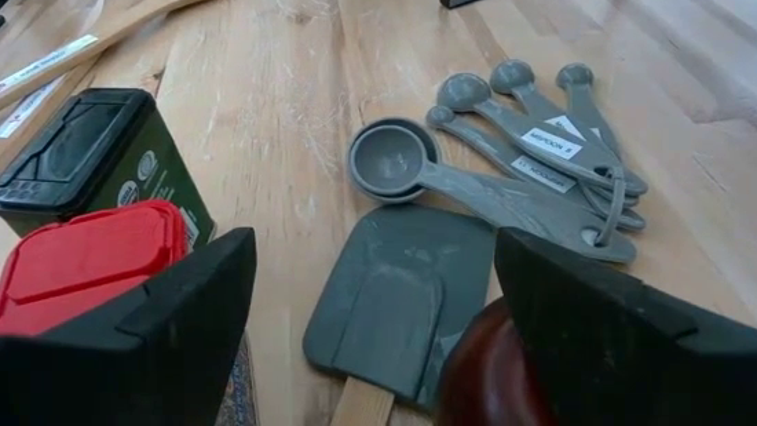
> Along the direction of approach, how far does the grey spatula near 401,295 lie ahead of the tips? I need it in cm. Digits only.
5.5
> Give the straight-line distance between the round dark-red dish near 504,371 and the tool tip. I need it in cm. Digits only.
3.7
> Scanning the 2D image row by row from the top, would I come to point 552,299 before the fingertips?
no
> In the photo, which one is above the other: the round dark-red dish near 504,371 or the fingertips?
the fingertips
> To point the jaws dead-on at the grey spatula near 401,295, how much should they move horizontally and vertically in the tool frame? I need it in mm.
right 15, down 50
